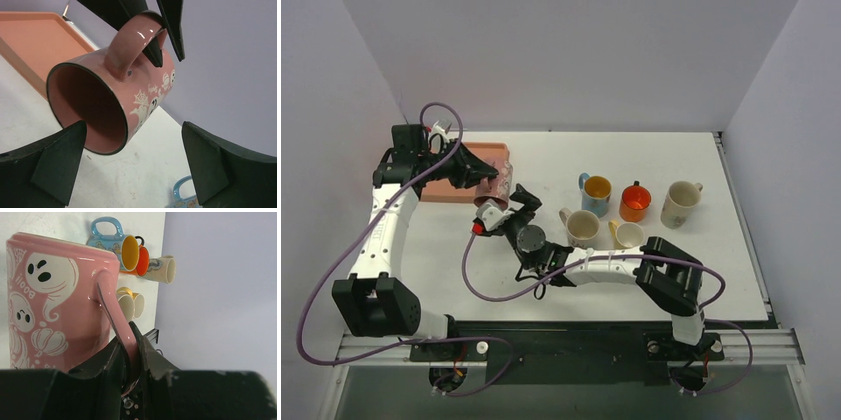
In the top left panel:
sideways move to the mug seen at (108, 100): left 3.1 centimeters
fingertip plane to the mug seen at (108, 100): 4.9 centimeters
